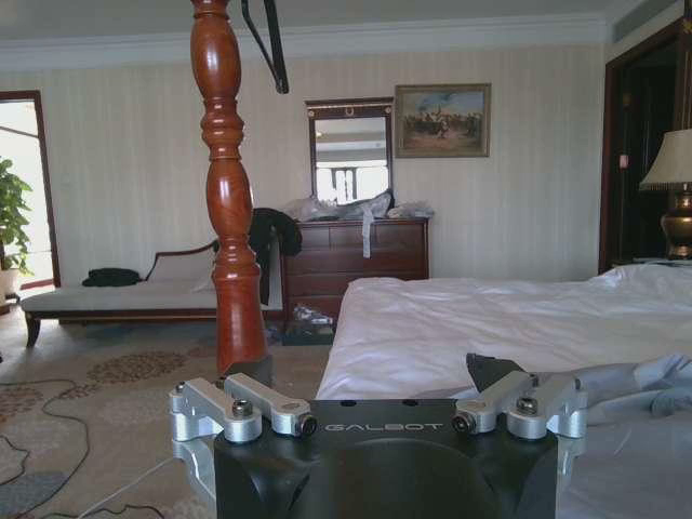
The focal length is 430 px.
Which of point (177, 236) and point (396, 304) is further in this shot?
point (177, 236)

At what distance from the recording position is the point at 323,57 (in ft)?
11.998

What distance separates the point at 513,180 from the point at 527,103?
660 millimetres

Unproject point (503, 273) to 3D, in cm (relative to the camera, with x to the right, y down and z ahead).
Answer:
(139.4, 7.1, 382.4)

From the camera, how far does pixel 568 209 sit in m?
3.741

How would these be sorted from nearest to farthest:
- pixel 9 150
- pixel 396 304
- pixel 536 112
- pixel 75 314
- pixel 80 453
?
pixel 396 304, pixel 80 453, pixel 75 314, pixel 536 112, pixel 9 150

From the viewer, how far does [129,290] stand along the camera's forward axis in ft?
11.123

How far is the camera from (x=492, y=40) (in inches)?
141.79

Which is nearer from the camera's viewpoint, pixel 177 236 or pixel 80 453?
pixel 80 453

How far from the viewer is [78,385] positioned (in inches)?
95.65

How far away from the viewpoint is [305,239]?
3351 mm

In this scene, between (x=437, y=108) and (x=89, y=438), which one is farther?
(x=437, y=108)

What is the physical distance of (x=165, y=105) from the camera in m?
3.743

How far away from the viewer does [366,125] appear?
3659mm

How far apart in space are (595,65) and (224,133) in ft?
13.034

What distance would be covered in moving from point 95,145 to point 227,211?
12.561 ft

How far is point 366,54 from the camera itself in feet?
11.960

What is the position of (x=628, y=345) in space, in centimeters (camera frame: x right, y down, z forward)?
(60.3, 17.3, 91.0)

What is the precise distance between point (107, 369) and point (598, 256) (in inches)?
156.41

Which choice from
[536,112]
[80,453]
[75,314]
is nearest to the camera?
[80,453]

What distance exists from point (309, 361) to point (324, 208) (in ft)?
4.087

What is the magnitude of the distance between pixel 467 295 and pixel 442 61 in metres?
2.845

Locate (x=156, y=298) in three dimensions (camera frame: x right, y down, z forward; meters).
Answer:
(-1.430, 0.252, 3.165)
